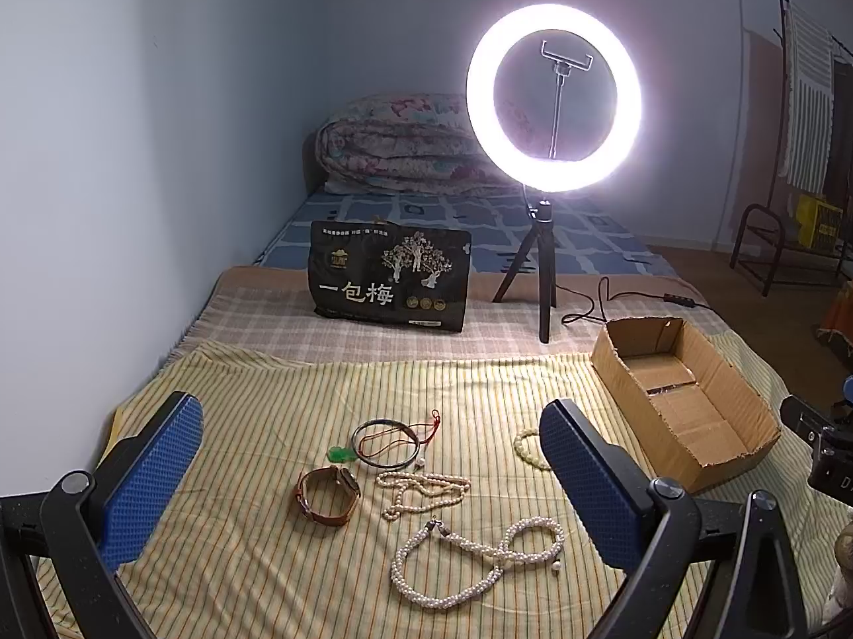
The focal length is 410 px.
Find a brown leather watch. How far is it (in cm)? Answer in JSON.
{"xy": [338, 475], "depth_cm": 35.2}
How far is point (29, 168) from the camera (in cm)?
27.6
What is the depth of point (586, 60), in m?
0.418
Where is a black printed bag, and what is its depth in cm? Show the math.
Position in the image: (367, 272)
Opposite edges: (308, 264), (466, 281)
Size in the image = sqrt((466 - 308)^2 + (281 - 264)^2) = 159 px
Real size ≈ 23.4 cm
Depth = focal length * real size / size in the image = 410 * 23.4 / 159 = 60.3 cm
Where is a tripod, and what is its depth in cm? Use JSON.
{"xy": [539, 212], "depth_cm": 54.8}
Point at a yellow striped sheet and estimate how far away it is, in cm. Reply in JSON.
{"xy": [260, 600], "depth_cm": 24.4}
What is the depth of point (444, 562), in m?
0.280
